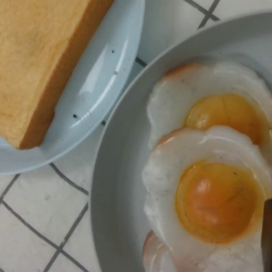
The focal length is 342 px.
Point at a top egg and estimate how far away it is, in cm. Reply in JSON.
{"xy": [218, 200], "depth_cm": 15.4}
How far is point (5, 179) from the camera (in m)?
0.212
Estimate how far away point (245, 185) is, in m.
0.153
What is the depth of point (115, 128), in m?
0.175
